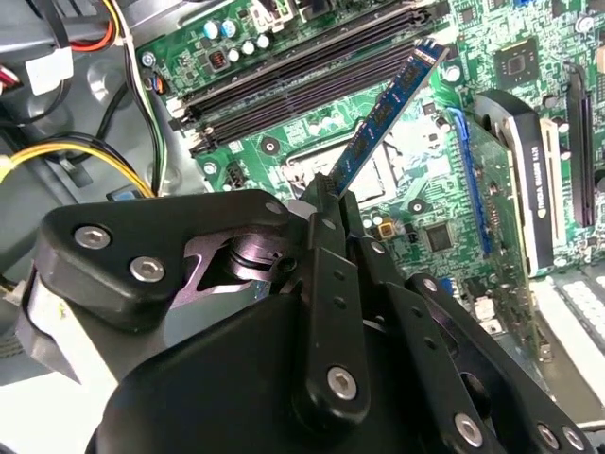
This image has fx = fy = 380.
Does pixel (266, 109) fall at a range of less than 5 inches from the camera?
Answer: No.
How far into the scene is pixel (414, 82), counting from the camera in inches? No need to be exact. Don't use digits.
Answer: Six inches.
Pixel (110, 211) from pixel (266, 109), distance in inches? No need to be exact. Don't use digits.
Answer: Six inches.
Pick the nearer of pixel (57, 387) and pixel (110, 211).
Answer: Pixel (110, 211).
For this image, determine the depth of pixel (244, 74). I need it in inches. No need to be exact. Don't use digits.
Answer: Eight inches.
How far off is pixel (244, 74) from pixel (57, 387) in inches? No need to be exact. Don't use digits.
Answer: Six inches.
